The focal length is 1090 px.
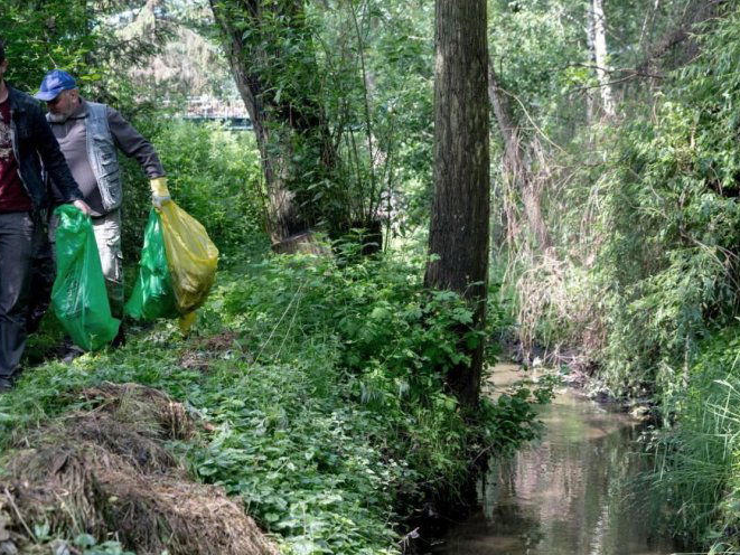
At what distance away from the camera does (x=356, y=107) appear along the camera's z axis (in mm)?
9414

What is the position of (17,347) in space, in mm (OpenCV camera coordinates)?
(-2077, 413, 6337)

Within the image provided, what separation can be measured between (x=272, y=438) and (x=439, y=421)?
2165mm

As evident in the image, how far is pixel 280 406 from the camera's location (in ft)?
18.8

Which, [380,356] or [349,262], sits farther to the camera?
[349,262]

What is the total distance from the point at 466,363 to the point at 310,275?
4.13ft

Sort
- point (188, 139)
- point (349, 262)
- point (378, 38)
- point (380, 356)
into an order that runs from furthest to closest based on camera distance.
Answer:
point (188, 139) → point (378, 38) → point (349, 262) → point (380, 356)

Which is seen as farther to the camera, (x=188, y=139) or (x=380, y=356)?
(x=188, y=139)

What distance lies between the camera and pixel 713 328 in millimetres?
10411

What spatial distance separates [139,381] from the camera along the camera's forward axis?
5673mm

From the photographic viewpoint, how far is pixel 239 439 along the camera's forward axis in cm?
515

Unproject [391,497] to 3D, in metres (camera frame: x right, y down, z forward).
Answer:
(0.12, 1.21, 6.03)

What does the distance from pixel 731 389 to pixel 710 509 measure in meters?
0.81

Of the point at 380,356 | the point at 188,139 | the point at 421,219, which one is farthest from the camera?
the point at 188,139

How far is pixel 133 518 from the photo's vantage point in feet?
13.2

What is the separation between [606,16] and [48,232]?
19927 millimetres

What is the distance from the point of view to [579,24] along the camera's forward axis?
25553mm

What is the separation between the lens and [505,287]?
12.9 metres

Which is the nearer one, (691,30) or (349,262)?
(349,262)

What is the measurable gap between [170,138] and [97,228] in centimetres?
1433

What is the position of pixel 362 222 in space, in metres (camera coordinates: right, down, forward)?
(-0.07, -0.48, 9.53)

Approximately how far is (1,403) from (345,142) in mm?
5443

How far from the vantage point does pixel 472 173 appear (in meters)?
8.12
